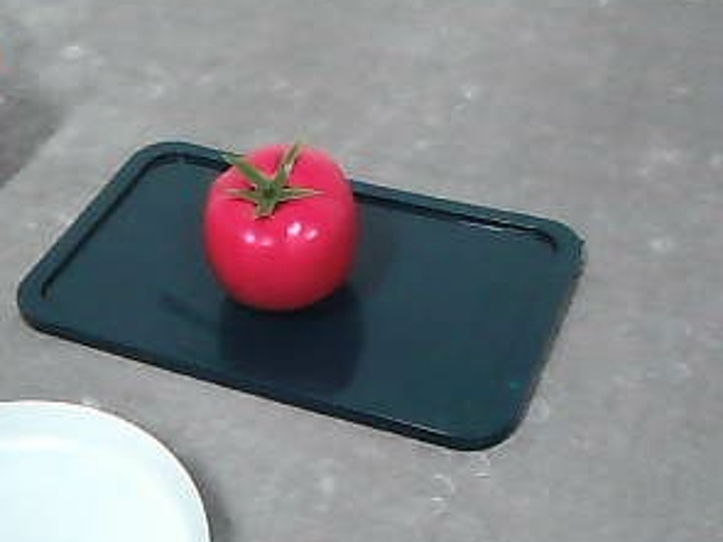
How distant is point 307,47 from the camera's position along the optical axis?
75.4 cm

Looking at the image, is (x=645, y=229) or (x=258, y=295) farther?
(x=645, y=229)

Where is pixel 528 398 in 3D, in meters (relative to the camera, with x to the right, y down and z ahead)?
(0.077, 0.059, 0.513)

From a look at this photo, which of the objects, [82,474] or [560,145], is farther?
[560,145]

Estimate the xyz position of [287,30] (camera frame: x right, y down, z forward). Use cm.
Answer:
(-5.1, -16.3, 77.1)

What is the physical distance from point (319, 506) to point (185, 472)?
0.197 ft

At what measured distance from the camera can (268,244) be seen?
1.692 ft

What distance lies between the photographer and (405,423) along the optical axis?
0.494 meters

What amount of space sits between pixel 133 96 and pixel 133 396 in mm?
259

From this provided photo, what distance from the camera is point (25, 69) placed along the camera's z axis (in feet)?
2.439

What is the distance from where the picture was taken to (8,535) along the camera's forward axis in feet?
1.493

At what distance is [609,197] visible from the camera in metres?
0.625

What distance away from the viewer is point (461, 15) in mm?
778

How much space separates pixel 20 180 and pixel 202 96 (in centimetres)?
12.9

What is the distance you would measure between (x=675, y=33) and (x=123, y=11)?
0.375 metres

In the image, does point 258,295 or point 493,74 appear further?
point 493,74

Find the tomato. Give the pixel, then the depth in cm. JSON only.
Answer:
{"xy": [280, 229], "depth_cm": 51.6}

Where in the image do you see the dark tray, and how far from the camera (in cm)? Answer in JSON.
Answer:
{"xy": [479, 347], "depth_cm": 53.5}

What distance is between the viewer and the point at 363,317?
552mm
